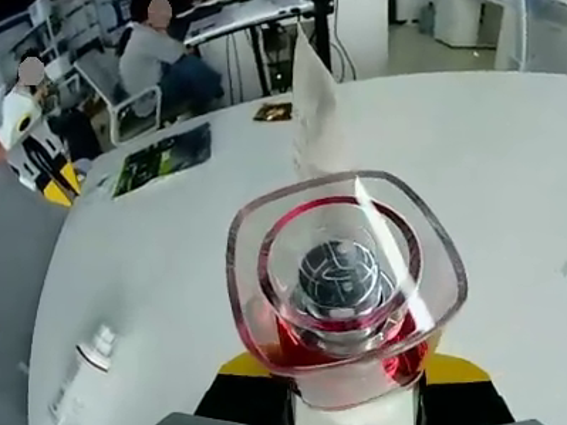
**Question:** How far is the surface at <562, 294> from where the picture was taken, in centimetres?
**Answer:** 16.2 centimetres

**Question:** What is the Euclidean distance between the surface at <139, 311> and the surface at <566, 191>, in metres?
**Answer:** 0.471 metres

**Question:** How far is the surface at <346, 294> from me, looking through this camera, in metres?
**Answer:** 0.069 metres

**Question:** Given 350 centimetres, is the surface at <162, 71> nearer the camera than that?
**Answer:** Yes

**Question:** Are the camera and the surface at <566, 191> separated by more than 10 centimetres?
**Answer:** Yes

